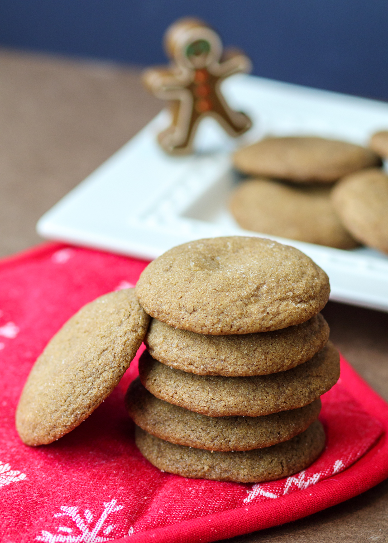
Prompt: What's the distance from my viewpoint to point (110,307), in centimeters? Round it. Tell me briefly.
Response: It's about 31 cm away.

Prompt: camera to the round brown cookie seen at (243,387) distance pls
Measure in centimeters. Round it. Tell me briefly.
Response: I'd estimate 30 cm.

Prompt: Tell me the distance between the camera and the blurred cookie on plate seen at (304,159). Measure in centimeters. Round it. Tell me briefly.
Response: 45 cm or so.

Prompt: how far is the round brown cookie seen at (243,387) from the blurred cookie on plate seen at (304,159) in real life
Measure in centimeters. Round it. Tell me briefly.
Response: My estimate is 19 cm.

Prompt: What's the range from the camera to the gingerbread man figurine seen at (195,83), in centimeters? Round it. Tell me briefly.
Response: It's about 49 cm away.

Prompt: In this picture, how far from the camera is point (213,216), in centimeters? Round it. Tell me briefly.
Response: It's about 47 cm away.

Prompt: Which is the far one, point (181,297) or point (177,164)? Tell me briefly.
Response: Point (177,164) is further.

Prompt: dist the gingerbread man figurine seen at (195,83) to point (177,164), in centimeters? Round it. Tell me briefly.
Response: Best guess: 4 cm.

